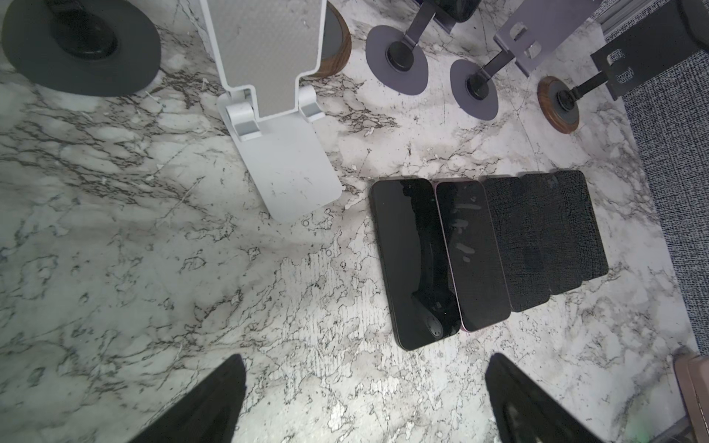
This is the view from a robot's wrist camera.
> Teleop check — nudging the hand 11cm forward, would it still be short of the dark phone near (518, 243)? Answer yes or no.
Yes
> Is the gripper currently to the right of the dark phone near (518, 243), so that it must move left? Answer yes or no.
No
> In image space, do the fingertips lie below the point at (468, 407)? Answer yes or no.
No
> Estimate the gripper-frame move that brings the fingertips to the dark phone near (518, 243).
18.5cm to the right; 6.0cm down; 19.1cm forward
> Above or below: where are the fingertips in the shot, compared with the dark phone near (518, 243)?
Below
